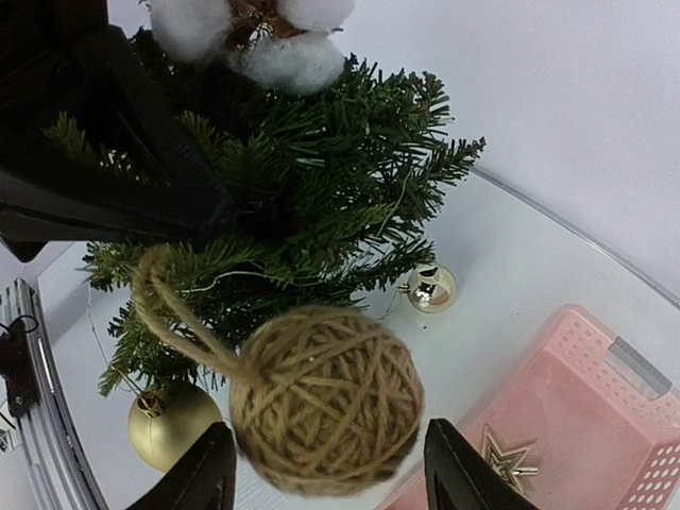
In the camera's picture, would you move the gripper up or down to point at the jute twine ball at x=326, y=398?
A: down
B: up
B: up

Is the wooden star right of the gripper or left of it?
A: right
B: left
A: right

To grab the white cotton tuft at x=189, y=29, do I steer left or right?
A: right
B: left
B: left

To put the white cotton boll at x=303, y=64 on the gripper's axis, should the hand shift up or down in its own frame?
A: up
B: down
A: up

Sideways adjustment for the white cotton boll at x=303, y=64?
0.3 inches to the left

